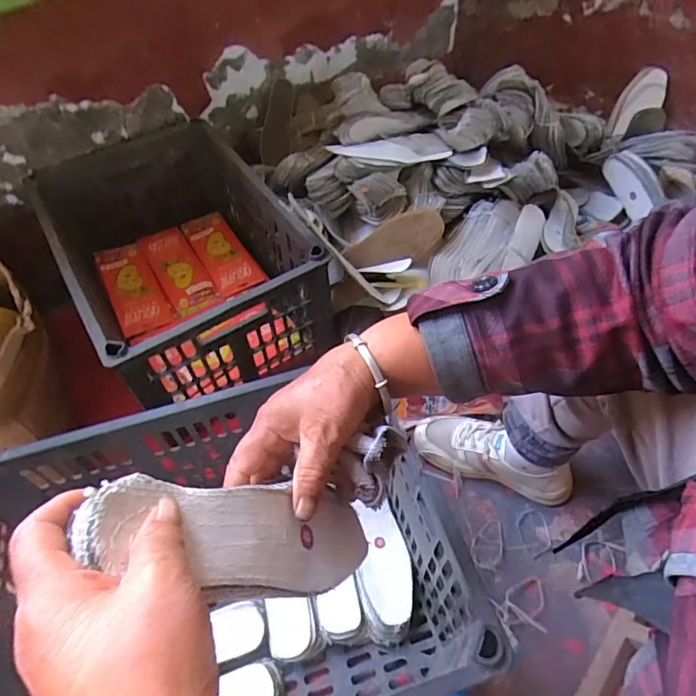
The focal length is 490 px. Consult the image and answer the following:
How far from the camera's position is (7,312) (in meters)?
0.74

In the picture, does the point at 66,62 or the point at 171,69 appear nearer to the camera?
the point at 66,62

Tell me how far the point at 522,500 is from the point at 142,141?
0.95 meters

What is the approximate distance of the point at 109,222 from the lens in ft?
3.29

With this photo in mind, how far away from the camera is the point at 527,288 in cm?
32.6

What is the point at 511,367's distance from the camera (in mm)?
331

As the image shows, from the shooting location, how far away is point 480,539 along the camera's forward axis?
720mm

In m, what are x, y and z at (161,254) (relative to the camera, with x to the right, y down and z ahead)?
(-0.392, -0.196, 1.029)

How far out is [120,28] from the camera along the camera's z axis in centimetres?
92.5

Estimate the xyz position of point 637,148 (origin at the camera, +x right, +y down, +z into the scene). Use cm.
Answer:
(52.5, -36.2, 88.6)

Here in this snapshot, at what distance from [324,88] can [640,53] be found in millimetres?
739

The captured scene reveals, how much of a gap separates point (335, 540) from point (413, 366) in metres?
0.14

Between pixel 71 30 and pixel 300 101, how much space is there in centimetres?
49.2

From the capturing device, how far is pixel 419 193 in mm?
882

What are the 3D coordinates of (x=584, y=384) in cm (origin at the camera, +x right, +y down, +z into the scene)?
(16.3, 2.5, 33.7)

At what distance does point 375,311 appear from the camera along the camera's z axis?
0.85 metres

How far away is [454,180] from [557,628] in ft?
2.39

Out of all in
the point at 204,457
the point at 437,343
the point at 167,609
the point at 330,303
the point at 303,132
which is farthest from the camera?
the point at 303,132

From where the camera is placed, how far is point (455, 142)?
0.90 metres

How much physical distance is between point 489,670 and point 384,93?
0.93 metres

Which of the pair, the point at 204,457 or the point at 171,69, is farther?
the point at 171,69

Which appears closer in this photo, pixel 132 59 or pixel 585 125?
pixel 585 125

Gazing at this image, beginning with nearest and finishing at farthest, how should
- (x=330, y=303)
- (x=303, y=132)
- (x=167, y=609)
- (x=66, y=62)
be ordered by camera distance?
1. (x=167, y=609)
2. (x=330, y=303)
3. (x=66, y=62)
4. (x=303, y=132)
